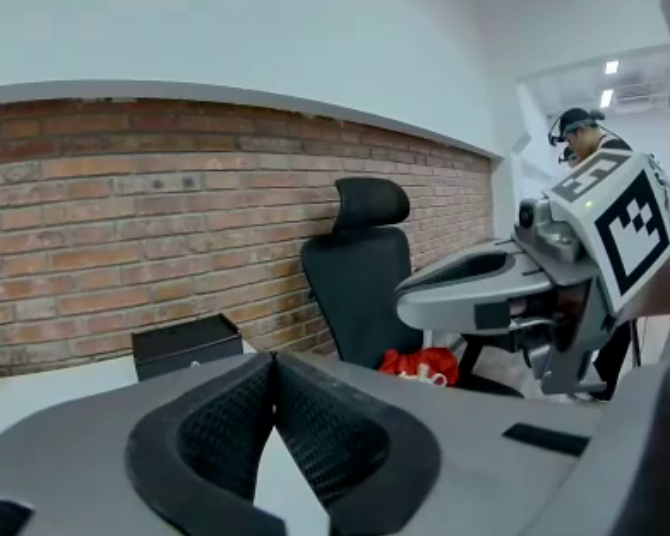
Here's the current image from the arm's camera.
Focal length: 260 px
Q1. depth from camera for the box at (187,346)
A1. around 514 millimeters

Q2. depth from camera for pixel (323,173)
A2. around 937 millimeters

Q3. depth from camera for pixel (254,139)
A3. around 732 millimeters

Q4. depth from camera for pixel (275,327)
A4. around 883 millimeters

Q5. depth from camera for pixel (494,360)
A5. around 1840 millimeters

